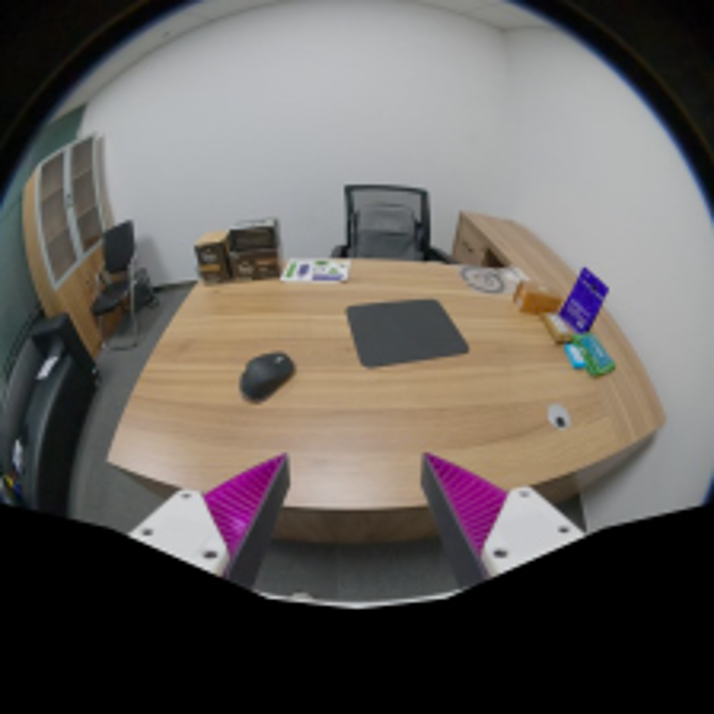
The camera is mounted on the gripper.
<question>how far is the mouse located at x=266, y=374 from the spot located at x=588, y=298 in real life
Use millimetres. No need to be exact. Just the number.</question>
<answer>917</answer>
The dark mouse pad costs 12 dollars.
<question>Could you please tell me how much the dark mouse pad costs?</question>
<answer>The dark mouse pad costs 12 dollars.</answer>
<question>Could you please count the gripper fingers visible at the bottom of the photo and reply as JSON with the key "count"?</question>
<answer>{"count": 2}</answer>
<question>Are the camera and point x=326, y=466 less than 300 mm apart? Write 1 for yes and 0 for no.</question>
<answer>0</answer>
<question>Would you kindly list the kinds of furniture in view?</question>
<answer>Desk, chairs, cabinets</answer>
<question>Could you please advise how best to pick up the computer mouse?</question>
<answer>Grip it gently by its sides and lift it straight up, without pressing its buttons.</answer>
